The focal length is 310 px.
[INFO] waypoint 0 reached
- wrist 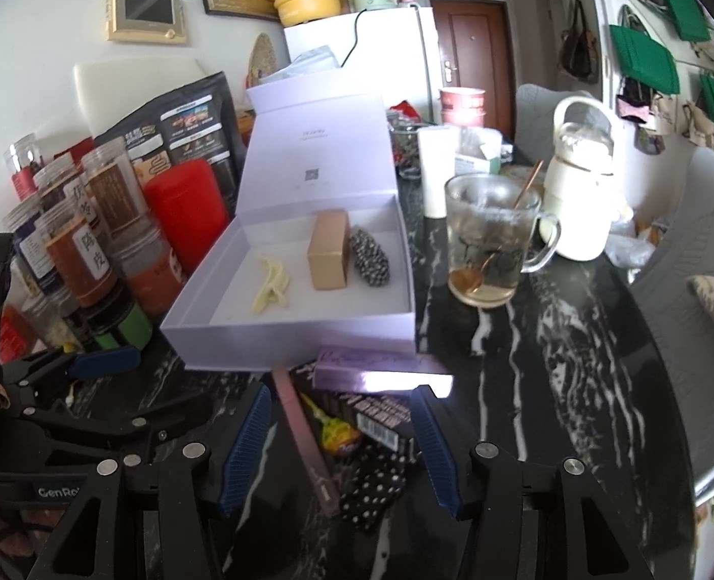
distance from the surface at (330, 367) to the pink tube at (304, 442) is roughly 58 millimetres
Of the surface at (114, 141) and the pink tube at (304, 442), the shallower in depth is the pink tube at (304, 442).
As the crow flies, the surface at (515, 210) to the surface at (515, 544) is 220 millimetres.
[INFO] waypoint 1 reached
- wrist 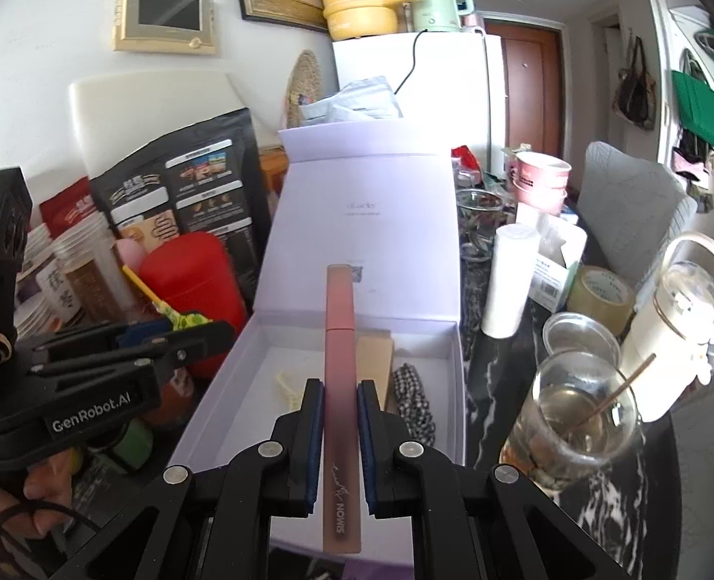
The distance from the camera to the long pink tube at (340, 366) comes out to 123 millimetres.
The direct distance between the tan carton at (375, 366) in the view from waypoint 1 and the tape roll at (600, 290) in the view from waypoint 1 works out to 334 millimetres.
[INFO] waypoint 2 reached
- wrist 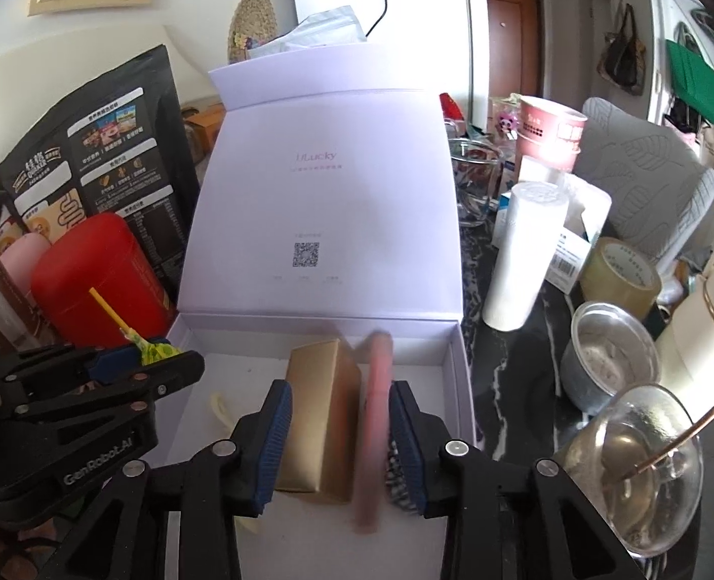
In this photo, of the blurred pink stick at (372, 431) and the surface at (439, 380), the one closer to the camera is the blurred pink stick at (372, 431).
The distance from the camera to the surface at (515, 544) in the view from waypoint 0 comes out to 41 millimetres.
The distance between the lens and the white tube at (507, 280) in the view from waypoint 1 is 304 millimetres.
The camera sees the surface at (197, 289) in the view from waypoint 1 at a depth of 270 millimetres.
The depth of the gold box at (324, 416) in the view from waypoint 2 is 171 millimetres.
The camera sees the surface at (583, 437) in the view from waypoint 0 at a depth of 167 millimetres.
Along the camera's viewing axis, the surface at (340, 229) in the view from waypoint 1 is 353 millimetres out.
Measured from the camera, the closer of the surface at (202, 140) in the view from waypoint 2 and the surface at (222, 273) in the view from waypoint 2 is the surface at (222, 273) in the view from waypoint 2.
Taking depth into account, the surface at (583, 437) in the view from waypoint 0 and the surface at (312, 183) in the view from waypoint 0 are 411 millimetres apart.
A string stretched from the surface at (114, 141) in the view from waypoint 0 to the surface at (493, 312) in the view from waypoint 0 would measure 439 millimetres.
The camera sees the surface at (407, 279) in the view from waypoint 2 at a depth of 212 millimetres.
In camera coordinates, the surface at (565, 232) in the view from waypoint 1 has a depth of 331 millimetres.
